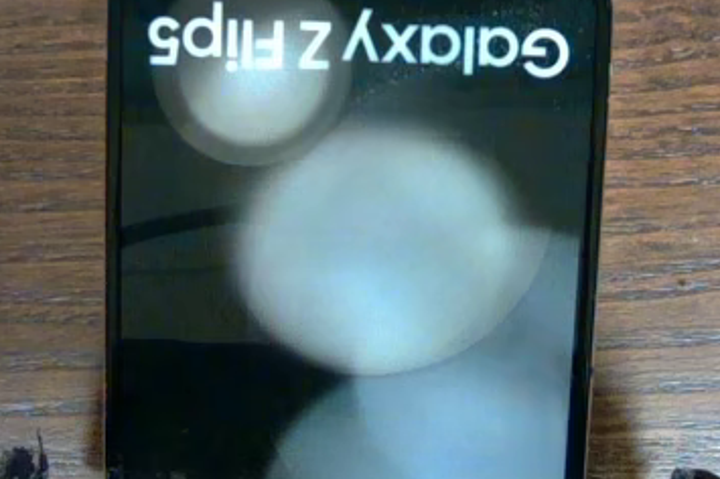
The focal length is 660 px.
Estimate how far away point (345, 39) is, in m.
0.10
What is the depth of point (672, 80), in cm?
10.4
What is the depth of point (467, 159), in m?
0.10
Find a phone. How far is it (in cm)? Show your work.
Position in the image: (355, 86)
Endpoints: (109, 282), (595, 285)
Apparent size = √((595 - 109)² + (285 - 282)²) = 486 px
Real size ≈ 7.5 cm
Depth = focal length · real size / apparent size = 660 · 7.5 / 486 = 10.2 cm
